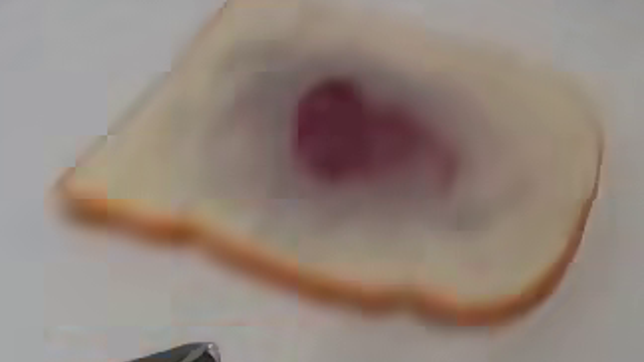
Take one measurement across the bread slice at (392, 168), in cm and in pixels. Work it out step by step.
Real size ≈ 13.8 cm
Edges: (146, 95), (582, 226)
Apparent size = √((582 - 146)² + (226 - 95)²) = 455 px
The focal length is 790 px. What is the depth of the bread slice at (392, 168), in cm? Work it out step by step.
Distance = focal length × real size / apparent size = 790 × 13.8 / 455 = 24.0 cm
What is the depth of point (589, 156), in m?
0.25
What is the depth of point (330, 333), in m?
0.20
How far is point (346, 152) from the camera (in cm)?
23.0
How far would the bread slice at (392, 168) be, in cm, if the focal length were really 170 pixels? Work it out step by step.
Distance = focal length × real size / apparent size = 170 × 13.8 / 455 = 5.2 cm
